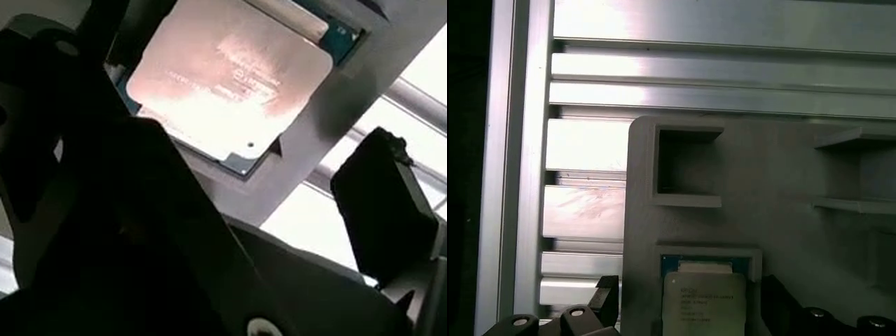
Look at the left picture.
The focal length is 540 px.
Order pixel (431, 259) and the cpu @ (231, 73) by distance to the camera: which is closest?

pixel (431, 259)

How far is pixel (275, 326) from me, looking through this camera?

approximately 68 mm

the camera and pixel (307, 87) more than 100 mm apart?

yes

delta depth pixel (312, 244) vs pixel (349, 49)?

approximately 69 mm

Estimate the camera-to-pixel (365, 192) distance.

approximately 141 mm

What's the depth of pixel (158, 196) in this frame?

approximately 80 mm

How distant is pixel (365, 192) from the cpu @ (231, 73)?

approximately 46 mm

